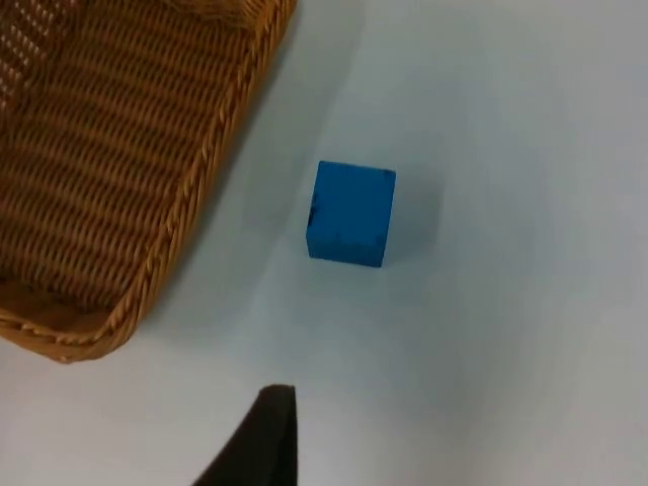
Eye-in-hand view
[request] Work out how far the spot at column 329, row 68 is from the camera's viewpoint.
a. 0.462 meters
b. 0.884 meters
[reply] a
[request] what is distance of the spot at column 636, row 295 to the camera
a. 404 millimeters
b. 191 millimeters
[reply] a
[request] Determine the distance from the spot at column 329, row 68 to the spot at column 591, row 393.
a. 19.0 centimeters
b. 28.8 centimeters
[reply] b
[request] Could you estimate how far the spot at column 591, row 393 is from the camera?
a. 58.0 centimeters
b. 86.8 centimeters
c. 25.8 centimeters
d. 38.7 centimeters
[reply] d
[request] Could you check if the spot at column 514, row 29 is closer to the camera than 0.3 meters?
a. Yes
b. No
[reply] b
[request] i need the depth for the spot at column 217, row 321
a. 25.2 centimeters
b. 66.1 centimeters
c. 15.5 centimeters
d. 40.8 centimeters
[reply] d
